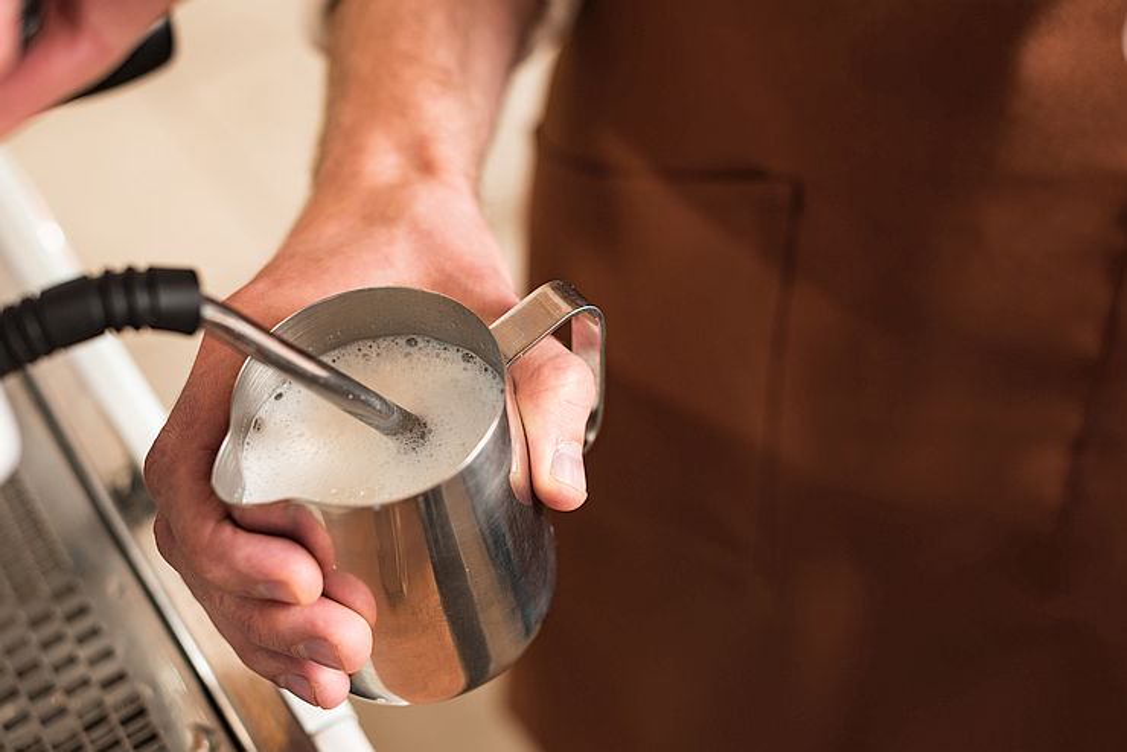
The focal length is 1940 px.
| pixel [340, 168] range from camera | 69.6 centimetres |
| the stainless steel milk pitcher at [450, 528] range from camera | 51.6 centimetres |
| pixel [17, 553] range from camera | 65.0 centimetres |
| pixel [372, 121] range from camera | 71.4 centimetres |
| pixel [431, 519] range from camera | 51.0 centimetres |
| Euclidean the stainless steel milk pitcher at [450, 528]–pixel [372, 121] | 24.3 centimetres |
